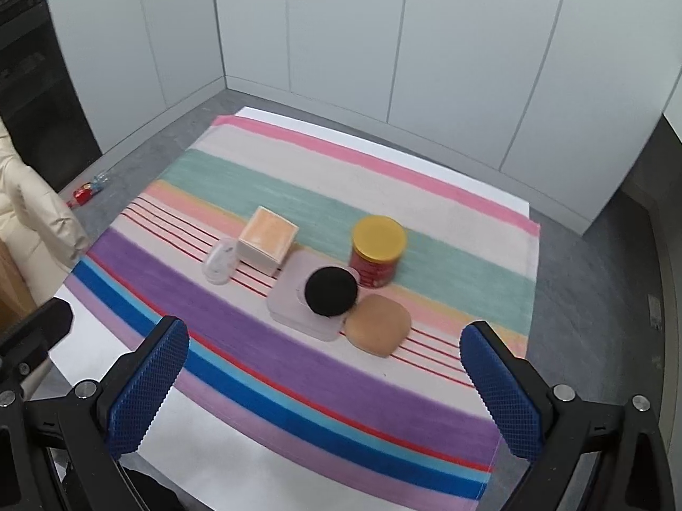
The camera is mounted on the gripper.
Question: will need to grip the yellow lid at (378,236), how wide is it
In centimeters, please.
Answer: approximately 5.5 centimeters

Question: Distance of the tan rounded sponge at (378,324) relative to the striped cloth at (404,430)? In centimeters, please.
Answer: approximately 11.1 centimeters

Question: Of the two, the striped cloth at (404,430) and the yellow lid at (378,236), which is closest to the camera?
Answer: the striped cloth

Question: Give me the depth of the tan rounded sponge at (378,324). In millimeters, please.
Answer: approximately 312 millimeters

